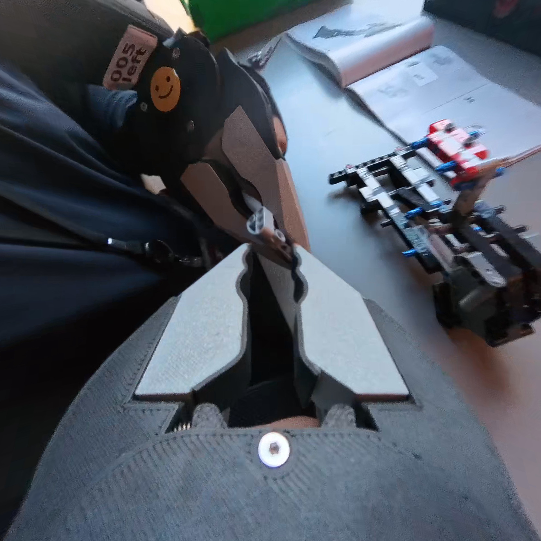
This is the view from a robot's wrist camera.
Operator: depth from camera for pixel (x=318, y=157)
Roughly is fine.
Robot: 11 in
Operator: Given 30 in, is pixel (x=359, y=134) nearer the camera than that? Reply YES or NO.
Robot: YES
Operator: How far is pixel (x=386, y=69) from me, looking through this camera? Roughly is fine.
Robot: 12 in
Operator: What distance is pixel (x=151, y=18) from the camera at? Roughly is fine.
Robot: 6 in
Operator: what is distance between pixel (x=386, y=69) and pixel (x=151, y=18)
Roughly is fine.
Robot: 11 in
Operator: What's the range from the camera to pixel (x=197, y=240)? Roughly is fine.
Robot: 13 in
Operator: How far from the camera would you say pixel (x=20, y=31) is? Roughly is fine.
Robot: 4 in
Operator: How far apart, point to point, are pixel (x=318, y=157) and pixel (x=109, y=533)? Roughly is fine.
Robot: 12 in
